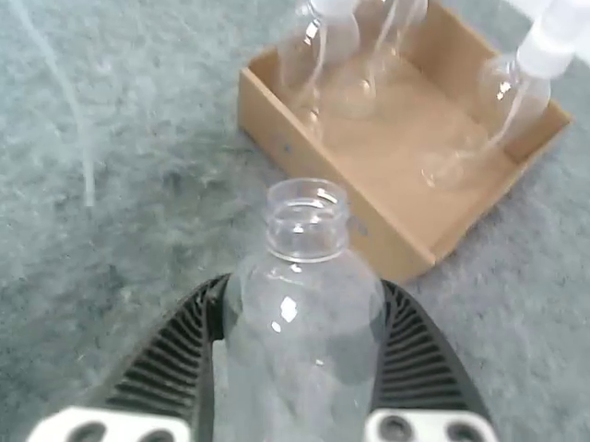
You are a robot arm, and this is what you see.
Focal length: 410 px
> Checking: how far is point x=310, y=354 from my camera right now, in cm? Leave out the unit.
11.2
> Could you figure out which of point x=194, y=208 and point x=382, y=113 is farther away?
point x=382, y=113
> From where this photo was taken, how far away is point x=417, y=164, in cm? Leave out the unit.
31.6
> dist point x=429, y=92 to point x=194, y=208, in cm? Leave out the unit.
21.2
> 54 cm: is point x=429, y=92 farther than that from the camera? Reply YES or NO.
NO.
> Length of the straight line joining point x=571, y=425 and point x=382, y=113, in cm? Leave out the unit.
24.9
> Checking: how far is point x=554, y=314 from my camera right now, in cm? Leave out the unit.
28.7
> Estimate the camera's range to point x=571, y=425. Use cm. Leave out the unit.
25.8
